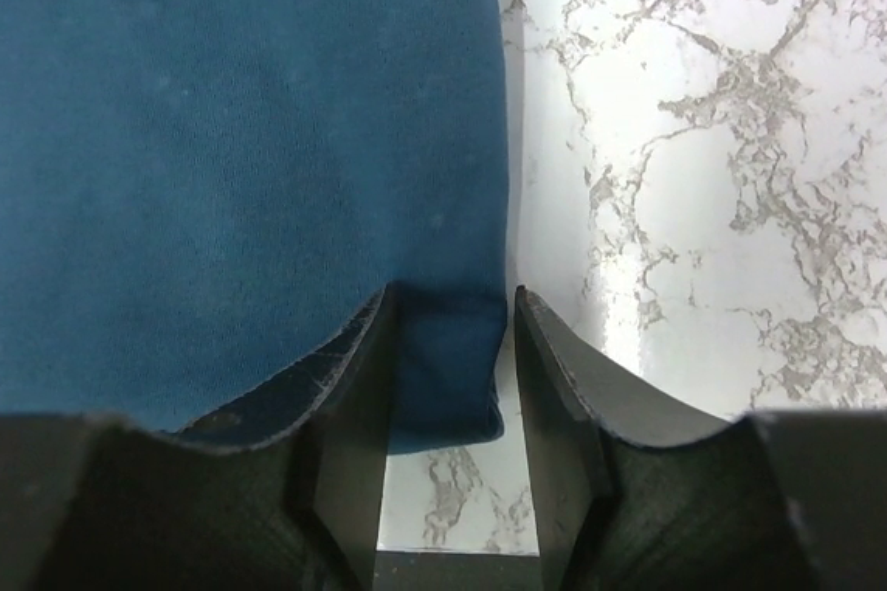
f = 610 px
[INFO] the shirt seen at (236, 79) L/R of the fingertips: Left
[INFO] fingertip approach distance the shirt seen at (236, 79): 4.8 cm
